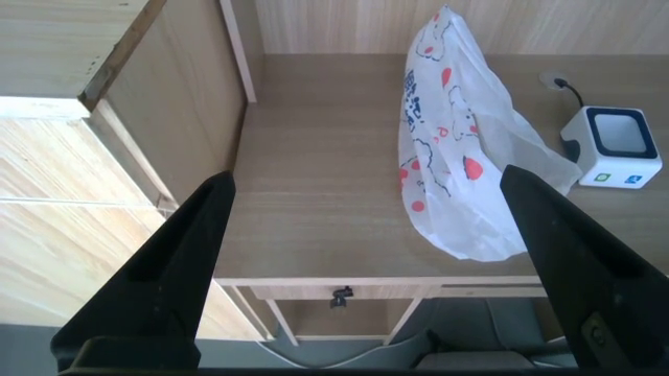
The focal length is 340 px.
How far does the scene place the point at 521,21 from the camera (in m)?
0.66

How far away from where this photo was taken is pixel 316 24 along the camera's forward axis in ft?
2.19

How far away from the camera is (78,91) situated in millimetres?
261

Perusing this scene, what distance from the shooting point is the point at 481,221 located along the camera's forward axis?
1.405ft

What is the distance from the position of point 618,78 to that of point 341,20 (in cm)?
56.1

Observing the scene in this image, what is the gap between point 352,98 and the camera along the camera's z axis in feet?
2.13

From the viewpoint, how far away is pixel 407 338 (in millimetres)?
1089

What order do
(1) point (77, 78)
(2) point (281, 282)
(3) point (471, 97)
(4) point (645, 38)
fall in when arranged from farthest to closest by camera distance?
(4) point (645, 38) > (3) point (471, 97) > (2) point (281, 282) > (1) point (77, 78)

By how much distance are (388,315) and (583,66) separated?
0.75 m

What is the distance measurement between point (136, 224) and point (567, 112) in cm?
72.1

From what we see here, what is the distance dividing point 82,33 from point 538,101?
69.6 cm

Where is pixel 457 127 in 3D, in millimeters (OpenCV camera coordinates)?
(153, -82, 420)

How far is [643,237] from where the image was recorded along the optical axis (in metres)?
0.49

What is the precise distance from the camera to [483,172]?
0.40 meters

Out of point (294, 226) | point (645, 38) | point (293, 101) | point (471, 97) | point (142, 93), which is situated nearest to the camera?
point (142, 93)

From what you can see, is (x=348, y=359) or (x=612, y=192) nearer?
(x=612, y=192)

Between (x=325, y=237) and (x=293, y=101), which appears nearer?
(x=325, y=237)

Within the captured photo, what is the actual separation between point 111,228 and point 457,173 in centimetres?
43.0

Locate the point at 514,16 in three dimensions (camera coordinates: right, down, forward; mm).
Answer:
(347, -338, 653)

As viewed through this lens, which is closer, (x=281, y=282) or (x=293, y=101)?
(x=281, y=282)

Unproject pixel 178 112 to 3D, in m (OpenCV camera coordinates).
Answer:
(-0.174, -0.096, 0.403)

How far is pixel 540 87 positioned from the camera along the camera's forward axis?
672mm

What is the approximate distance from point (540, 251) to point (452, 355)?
1.10 m
